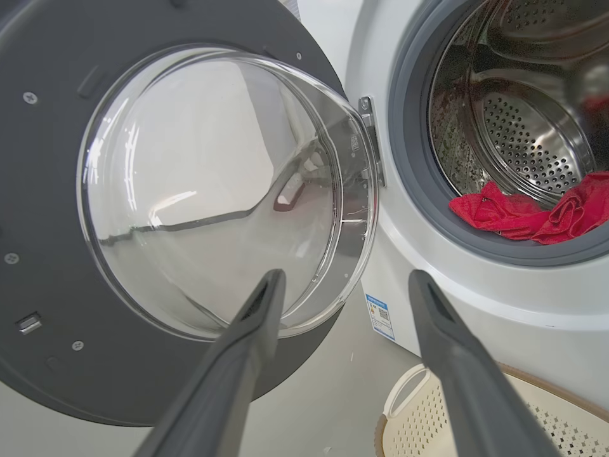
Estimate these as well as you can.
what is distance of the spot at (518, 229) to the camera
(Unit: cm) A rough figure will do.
40 cm
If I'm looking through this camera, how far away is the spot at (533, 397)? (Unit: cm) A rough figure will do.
39 cm
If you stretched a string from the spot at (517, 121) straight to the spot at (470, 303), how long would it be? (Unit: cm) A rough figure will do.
44 cm
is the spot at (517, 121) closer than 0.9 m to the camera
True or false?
true
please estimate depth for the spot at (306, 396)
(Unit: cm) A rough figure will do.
66 cm
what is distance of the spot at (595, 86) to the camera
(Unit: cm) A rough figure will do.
50 cm
